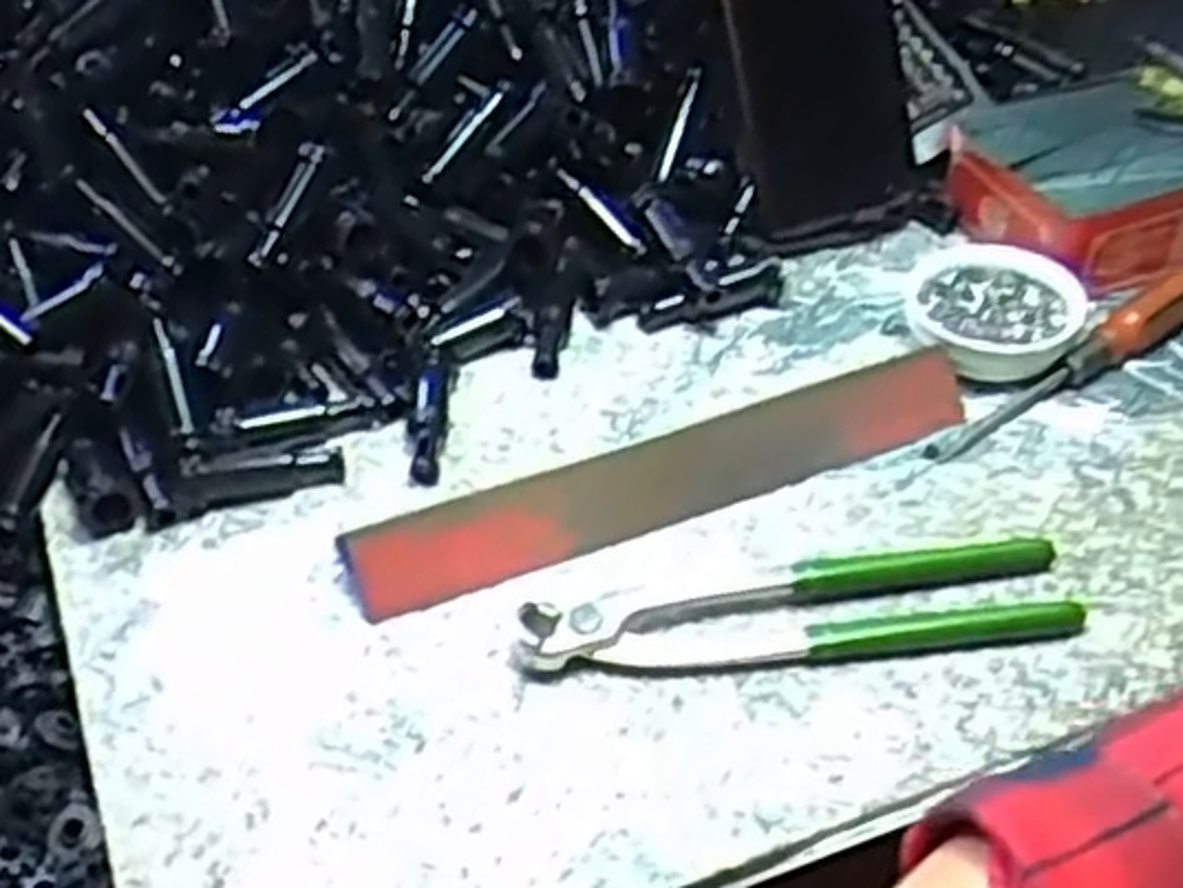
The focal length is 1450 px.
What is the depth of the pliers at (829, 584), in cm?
52.3
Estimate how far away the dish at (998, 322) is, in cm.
62.5
